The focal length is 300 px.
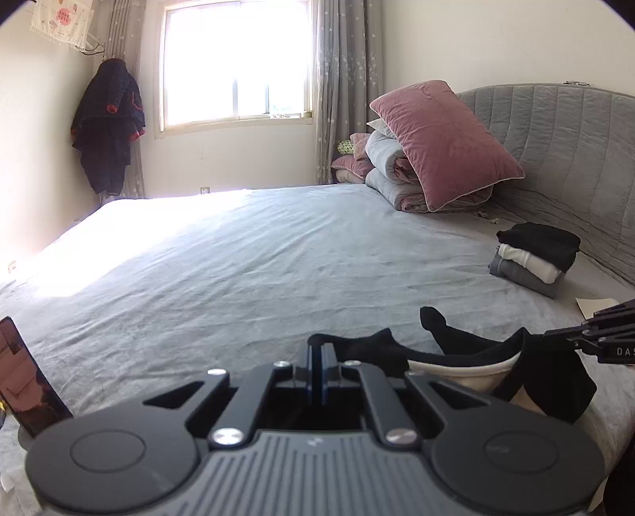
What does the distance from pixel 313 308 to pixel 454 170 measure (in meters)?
0.777

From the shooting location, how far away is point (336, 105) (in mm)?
2230

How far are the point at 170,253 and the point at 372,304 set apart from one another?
557mm

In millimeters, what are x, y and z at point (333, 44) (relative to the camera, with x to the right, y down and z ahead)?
(154, -2037, 1966)

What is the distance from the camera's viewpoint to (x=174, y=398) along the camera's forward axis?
75 millimetres

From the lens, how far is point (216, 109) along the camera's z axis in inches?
90.20

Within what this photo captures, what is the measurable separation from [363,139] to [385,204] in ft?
3.325

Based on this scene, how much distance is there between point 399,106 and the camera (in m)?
1.072

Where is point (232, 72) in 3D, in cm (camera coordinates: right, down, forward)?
(-75.6, -190.5, 215.7)

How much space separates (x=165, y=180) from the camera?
2352 millimetres

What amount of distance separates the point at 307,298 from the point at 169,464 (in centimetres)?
49.9

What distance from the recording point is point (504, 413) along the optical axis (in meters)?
0.060

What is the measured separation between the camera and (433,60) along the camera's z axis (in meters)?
1.577

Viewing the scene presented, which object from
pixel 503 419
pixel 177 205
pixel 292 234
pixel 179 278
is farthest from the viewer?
pixel 177 205

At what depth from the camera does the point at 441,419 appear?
0.211 ft

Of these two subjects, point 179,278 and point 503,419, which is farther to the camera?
point 179,278

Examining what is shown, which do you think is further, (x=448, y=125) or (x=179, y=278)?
(x=448, y=125)

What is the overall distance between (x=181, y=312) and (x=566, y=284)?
89.7 centimetres

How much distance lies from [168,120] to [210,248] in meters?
2.263

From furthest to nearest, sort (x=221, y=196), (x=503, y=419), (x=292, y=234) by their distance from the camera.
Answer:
(x=221, y=196) > (x=292, y=234) > (x=503, y=419)

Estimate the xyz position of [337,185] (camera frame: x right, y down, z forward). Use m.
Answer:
(0.132, -0.549, 1.676)

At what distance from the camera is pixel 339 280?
60.9 cm

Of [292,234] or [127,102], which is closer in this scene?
[292,234]
